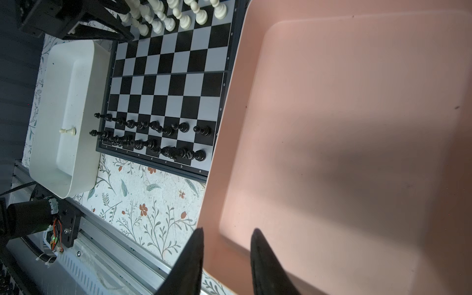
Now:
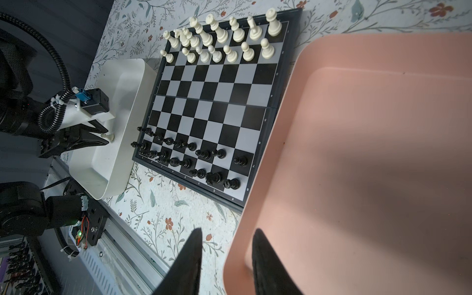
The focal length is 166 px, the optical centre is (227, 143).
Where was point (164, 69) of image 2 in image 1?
[118, 48]
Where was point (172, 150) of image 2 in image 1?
[135, 133]
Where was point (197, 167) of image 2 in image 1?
[162, 146]
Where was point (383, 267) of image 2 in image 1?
[342, 209]
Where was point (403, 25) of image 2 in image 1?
out of view
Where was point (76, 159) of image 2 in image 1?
[36, 160]
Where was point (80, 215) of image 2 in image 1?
[50, 219]
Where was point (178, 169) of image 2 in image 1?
[143, 152]
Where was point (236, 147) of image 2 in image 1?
[198, 118]
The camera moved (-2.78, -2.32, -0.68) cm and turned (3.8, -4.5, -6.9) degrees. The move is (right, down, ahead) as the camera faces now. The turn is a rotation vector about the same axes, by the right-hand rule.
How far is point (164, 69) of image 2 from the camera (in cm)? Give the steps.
Same point in image 1: (118, 48)
Lens distortion: small, but non-square pixels can throw off triangulation
Depth ≈ 31.8 cm
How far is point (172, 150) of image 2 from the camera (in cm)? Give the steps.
Same point in image 1: (135, 133)
Lens distortion: small
Without the rotation = (135, 133) rotated by (-3.8, 4.5, 6.9) degrees = (153, 134)
Parallax in x = 153 - 172 = -19 px
Pixels from centre = 153 - 227 = -74 px
Depth = (focal length × move right - pixels from centre × move ahead) / parallax = (166 × (-2.78) - (-74) × (-0.68)) / (-19) = (-461.48 - 50.32) / (-19) = -511.8 / (-19) = 26.9 cm
